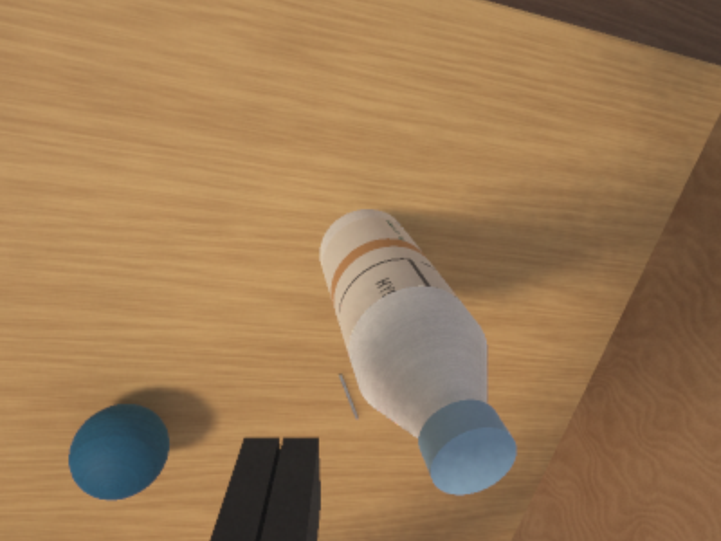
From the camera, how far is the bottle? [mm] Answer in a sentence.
That's 179 mm.
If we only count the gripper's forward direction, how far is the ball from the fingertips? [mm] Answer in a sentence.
The ball is 119 mm ahead.
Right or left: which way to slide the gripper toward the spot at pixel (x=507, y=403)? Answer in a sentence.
It's right for the spot at pixel (x=507, y=403).
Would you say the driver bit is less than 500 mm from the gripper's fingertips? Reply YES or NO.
YES
